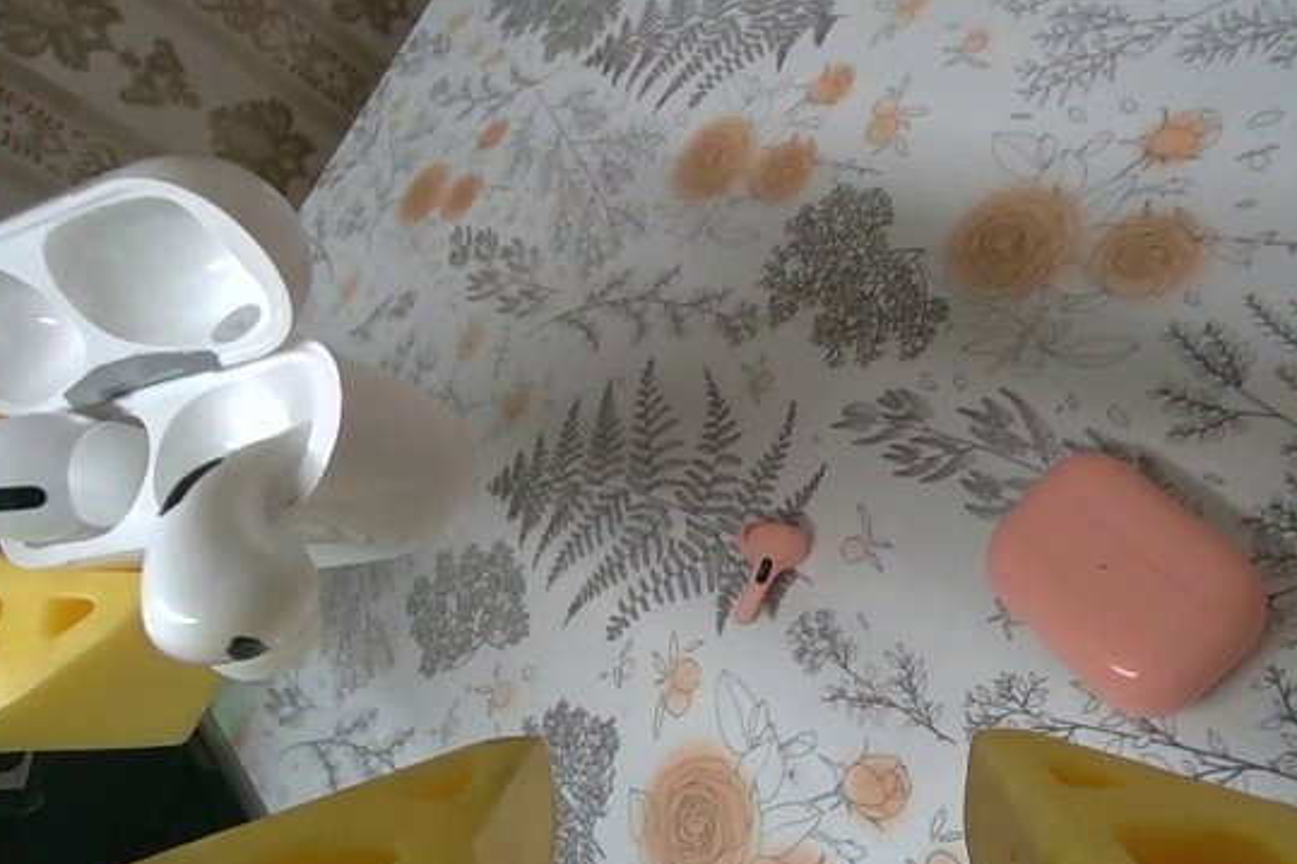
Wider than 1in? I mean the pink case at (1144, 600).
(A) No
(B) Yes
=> B
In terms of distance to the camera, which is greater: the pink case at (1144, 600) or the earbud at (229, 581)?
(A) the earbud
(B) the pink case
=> B
